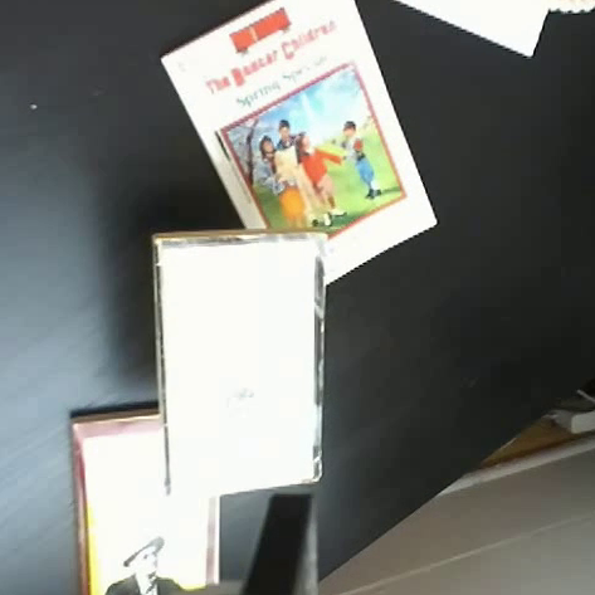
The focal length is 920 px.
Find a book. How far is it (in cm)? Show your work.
Pixel: (276, 77)
Edge pixels: (222, 179), (388, 96)
Apparent size = √((388 - 222)² + (179 - 96)²) = 186 px
Real size ≈ 13.5 cm
Distance = focal length · real size / apparent size = 920 · 13.5 / 186 = 66.8 cm
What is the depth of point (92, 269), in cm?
63.2
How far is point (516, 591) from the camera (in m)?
1.20
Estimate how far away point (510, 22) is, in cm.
69.5
